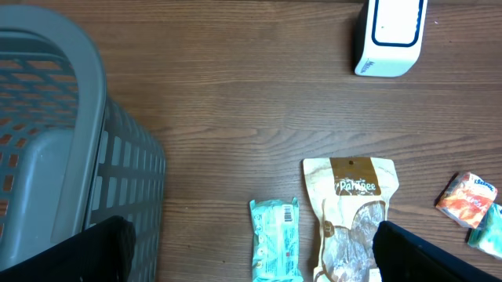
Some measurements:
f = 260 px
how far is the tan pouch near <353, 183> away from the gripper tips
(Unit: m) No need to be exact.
0.34 meters
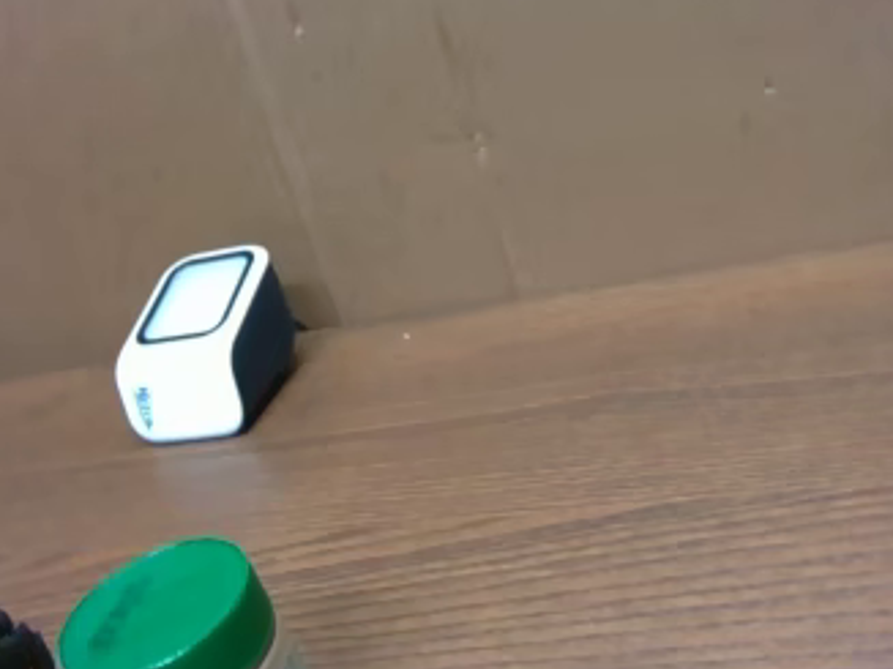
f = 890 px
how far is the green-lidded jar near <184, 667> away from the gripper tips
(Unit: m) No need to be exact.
0.21 meters
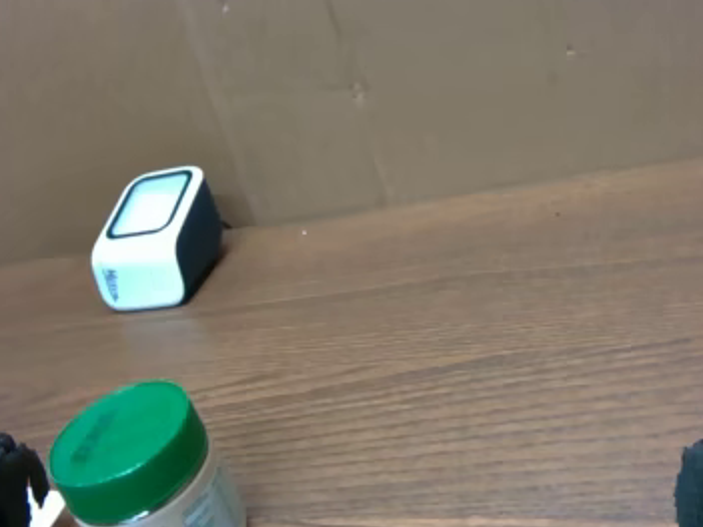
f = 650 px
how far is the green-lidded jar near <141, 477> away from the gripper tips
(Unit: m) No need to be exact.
0.21 meters
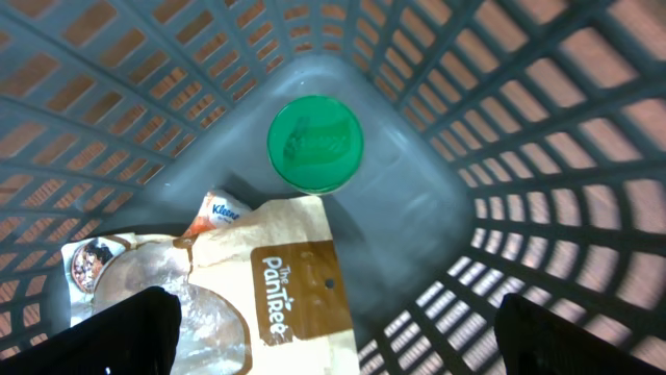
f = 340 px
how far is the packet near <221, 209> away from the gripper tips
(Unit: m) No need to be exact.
0.21 meters
